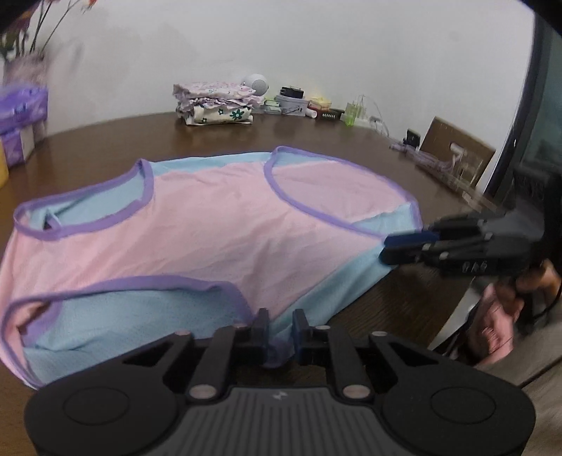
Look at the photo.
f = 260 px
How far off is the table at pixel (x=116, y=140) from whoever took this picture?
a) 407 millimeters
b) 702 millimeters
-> a
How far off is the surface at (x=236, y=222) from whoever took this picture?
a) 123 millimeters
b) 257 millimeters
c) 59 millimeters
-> b
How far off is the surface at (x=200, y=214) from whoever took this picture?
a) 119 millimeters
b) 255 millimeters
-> b
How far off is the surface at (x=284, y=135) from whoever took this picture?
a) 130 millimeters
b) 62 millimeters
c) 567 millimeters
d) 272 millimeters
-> c
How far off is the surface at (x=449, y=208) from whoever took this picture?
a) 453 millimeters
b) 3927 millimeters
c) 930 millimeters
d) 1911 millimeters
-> a
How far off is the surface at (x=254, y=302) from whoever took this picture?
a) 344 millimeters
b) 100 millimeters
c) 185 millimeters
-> c
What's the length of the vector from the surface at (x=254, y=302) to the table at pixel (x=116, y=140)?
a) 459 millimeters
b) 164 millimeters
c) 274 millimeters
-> a
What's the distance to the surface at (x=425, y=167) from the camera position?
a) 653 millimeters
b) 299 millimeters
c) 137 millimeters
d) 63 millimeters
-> a
